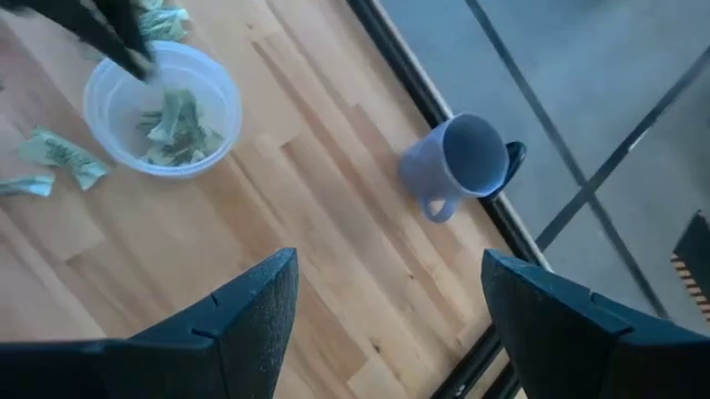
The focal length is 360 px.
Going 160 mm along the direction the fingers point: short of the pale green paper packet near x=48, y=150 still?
yes
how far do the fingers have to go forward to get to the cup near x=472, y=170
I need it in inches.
11.8 in
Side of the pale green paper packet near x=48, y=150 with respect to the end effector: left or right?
left
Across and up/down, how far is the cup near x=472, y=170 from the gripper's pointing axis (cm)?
right: 11.4 cm, down: 5.6 cm
